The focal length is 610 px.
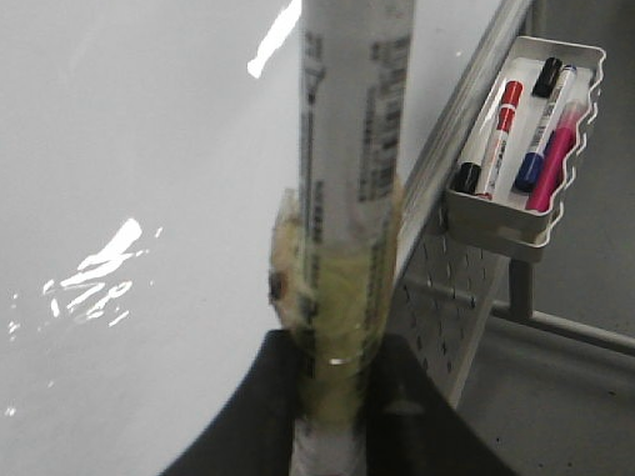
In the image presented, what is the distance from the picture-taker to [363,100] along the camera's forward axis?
0.075 metres

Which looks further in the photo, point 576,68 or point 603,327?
point 603,327

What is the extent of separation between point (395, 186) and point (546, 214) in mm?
400

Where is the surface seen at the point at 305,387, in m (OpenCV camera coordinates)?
(-0.002, 0.025, 0.104)

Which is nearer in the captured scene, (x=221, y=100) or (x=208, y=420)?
(x=208, y=420)

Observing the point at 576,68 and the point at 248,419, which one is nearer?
the point at 248,419

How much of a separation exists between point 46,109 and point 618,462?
104.6cm

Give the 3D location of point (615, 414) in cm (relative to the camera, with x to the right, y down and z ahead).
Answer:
(49.6, 29.2, 103.7)

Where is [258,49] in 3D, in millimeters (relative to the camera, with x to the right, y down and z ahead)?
(-27, -85, 276)

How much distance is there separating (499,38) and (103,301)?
0.878 ft

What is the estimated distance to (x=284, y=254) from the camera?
10.0cm

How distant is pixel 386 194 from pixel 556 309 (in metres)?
1.148

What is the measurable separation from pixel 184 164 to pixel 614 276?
1.093 metres

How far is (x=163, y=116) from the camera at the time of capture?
9.73 inches

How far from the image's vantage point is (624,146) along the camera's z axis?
128.3cm

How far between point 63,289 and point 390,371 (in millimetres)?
156

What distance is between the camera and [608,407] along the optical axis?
1.044 metres

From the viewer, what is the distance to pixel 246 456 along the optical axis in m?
0.076

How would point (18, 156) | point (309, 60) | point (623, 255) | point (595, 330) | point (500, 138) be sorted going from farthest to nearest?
point (623, 255) → point (595, 330) → point (500, 138) → point (18, 156) → point (309, 60)

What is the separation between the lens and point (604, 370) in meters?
1.078

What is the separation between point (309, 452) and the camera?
114 millimetres

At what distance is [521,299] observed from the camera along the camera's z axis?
99.1 centimetres

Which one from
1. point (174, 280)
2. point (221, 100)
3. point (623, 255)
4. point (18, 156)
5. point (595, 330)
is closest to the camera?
point (18, 156)
